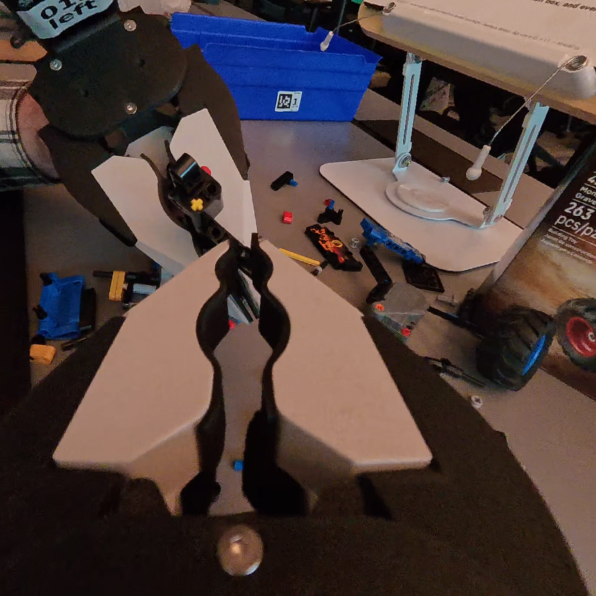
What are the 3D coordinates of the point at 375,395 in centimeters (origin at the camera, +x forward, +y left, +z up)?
(7.9, -1.4, -1.8)

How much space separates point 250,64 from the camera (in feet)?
1.697

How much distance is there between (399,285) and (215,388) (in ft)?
0.855

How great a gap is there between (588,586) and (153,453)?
0.248m

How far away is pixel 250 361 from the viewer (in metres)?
0.260

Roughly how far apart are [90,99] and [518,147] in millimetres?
355

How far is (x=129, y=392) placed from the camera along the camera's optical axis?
0.237ft

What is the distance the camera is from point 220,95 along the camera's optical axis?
0.178 meters

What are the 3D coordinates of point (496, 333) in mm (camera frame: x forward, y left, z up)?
(272, -124, -21)

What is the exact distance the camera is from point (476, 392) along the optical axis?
0.290 m

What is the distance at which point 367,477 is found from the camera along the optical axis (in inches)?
2.59

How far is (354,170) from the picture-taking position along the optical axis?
0.519 meters

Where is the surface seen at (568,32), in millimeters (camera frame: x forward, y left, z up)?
(310, -196, 198)

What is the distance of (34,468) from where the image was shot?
5.8cm

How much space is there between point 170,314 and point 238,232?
0.089 metres

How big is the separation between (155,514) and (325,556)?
0.024m

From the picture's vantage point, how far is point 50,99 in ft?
0.532
